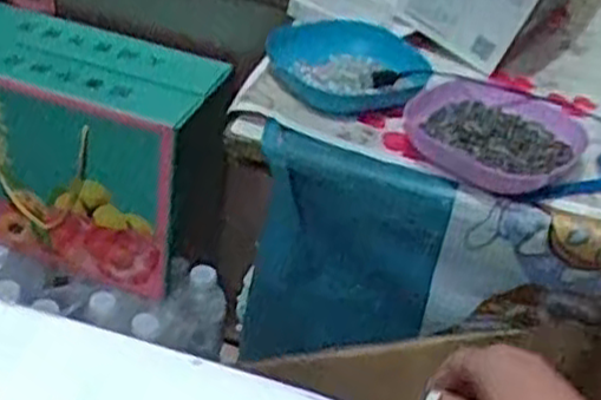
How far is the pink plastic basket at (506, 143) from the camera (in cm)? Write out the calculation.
Opposite edges: (403, 109), (579, 162)
True size ≈ 16.0 cm
Apparent size = √((579 − 403)² + (162 − 109)²) = 184 px
Focal length ≈ 880 px
Distance from the camera = focal length × true size ÷ apparent size = 880 × 16.0 ÷ 184 = 76.5 cm
